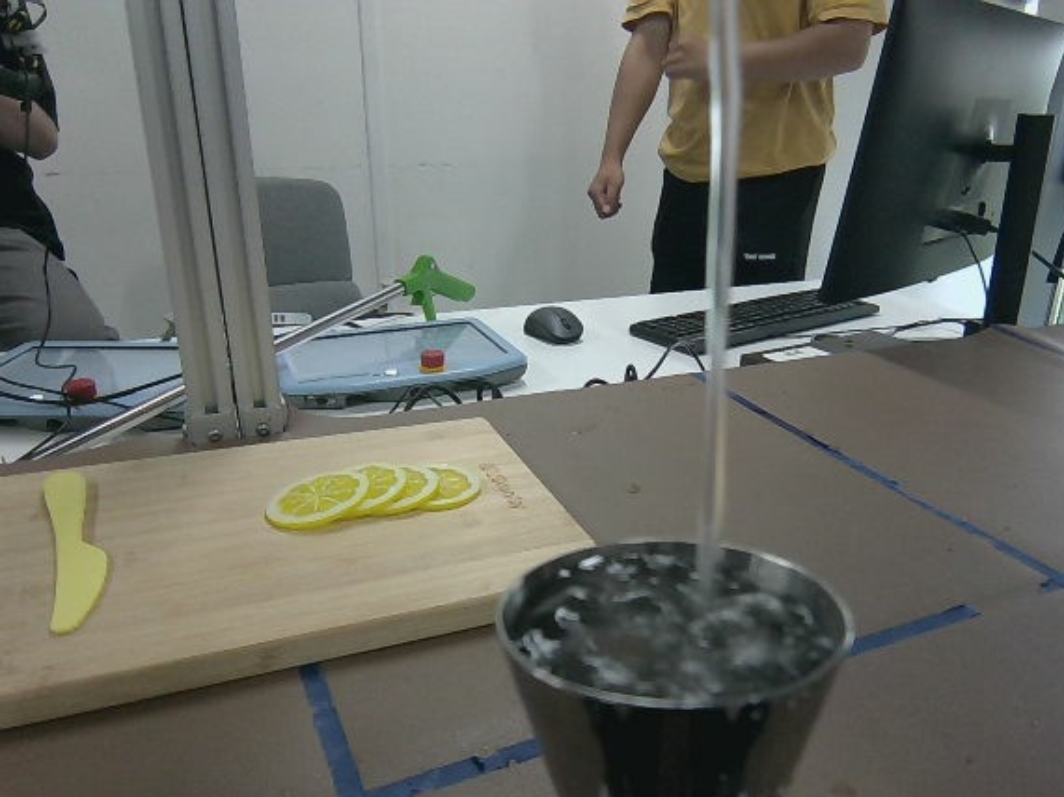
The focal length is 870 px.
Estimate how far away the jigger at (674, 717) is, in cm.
13.4
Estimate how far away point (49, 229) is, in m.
1.475
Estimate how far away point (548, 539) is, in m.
0.483
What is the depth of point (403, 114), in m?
2.442
